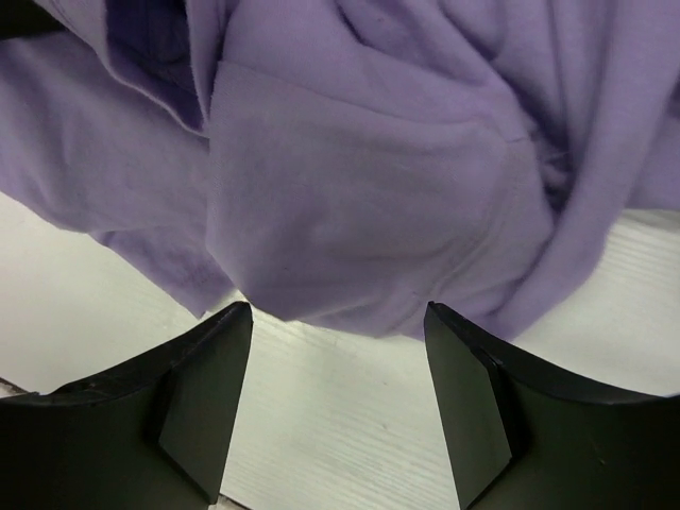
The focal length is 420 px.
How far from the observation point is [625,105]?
0.152 m

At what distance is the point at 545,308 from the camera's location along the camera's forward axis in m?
0.183

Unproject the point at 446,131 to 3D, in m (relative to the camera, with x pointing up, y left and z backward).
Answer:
(0.040, -0.036, -0.136)

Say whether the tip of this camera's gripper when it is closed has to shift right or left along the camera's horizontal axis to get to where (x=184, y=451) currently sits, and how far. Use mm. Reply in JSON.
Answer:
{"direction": "left", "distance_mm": 32}

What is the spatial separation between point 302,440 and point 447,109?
0.186 m

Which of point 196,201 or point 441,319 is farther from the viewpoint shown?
point 196,201

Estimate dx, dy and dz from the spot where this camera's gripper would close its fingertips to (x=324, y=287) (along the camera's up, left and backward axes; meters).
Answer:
(0.008, 0.004, -0.006)

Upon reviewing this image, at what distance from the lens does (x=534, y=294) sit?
0.179m

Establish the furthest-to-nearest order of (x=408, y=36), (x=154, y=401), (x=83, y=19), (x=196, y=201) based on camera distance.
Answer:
(x=196, y=201) > (x=408, y=36) > (x=83, y=19) > (x=154, y=401)

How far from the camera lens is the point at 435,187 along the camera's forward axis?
0.141m

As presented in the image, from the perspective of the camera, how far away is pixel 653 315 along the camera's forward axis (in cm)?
18.6

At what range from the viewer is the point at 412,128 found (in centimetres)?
13.3

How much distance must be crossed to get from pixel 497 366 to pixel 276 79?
0.332ft

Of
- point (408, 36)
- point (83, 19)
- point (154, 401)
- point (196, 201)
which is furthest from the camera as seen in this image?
point (196, 201)

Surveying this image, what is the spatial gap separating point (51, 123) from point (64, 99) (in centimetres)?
1.1

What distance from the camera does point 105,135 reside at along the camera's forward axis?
0.166 m

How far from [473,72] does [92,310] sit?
23.9 cm

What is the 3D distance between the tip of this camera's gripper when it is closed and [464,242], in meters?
0.053

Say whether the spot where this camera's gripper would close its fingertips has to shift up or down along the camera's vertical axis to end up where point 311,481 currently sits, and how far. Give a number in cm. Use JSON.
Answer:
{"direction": "down", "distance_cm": 10.8}

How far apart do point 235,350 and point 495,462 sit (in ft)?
0.260

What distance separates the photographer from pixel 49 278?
250mm

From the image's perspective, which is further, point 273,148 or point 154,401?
point 273,148

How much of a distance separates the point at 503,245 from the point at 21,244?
0.886ft

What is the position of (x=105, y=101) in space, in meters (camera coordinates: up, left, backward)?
(0.058, 0.088, -0.159)

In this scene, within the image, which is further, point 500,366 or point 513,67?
point 513,67

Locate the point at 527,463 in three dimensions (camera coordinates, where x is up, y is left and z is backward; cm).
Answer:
(-3.5, -3.2, -6.9)

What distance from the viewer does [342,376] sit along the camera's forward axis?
0.221 metres
